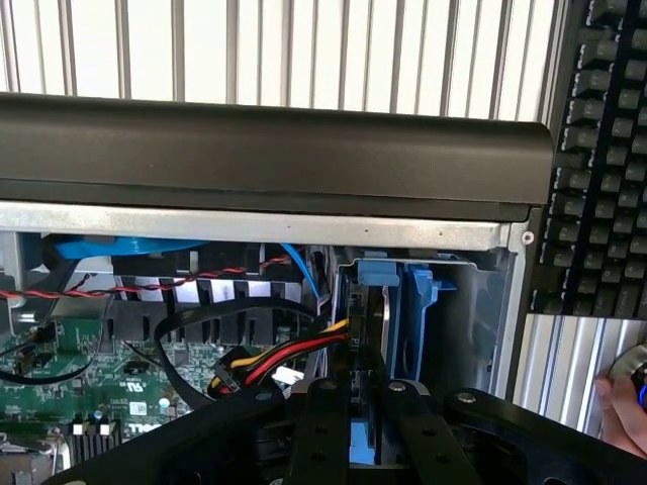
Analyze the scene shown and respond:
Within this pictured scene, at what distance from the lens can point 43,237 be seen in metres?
0.17

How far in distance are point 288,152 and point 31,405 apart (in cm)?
32.7

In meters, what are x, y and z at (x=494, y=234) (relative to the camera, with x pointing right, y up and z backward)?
(0.064, 0.004, -0.148)

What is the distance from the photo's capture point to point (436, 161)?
0.14m

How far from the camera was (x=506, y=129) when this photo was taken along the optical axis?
14.6 cm

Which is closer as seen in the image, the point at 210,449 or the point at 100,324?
the point at 210,449

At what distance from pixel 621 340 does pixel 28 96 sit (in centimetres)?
44.6

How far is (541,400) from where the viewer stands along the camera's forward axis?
0.36 meters

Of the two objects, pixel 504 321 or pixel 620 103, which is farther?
pixel 620 103

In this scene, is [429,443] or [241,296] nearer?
[429,443]

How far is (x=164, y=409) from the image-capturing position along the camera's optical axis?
1.054 ft

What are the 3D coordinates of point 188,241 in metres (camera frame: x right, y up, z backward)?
(-0.053, 0.002, -0.156)

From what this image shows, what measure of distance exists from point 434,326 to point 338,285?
0.330 ft

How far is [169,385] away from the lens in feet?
1.04

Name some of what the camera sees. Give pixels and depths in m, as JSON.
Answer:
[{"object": "keyboard", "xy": [607, 152], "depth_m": 0.277}]

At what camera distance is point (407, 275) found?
0.20 m

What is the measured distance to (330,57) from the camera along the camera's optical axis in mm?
293
